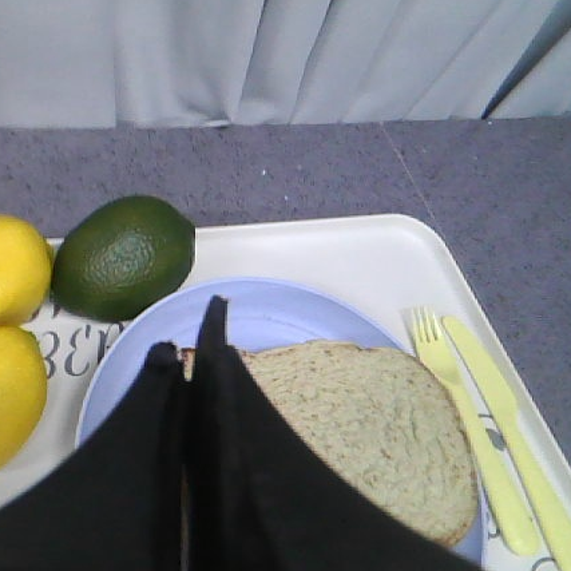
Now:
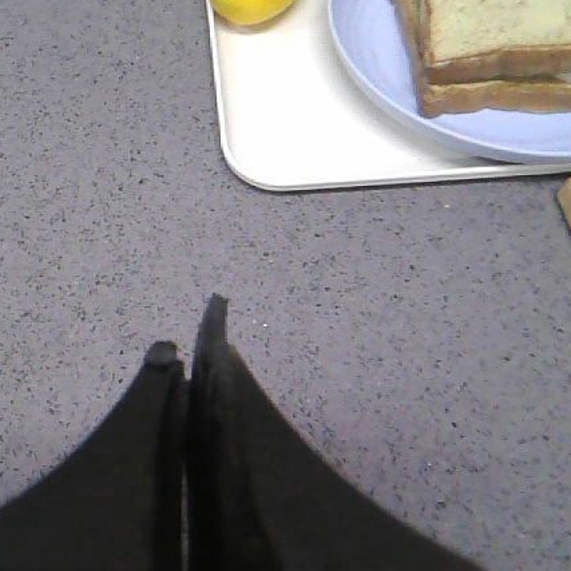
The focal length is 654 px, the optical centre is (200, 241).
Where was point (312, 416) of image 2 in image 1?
out of view
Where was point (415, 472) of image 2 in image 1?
out of view
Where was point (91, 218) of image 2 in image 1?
out of view
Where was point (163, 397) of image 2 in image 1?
on the gripper
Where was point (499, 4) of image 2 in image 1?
hidden
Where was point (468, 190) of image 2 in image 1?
out of view
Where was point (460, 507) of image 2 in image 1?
out of view
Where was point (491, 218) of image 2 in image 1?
out of view
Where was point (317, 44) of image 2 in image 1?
hidden
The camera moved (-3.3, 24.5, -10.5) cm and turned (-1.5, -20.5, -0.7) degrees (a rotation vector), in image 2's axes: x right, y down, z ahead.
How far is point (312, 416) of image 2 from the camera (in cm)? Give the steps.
Match in image 1: out of view, so can't triangulate
Estimated depth ~ 31.4 cm
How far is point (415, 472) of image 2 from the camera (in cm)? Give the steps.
Match in image 1: out of view, so can't triangulate
Estimated depth ~ 30.0 cm
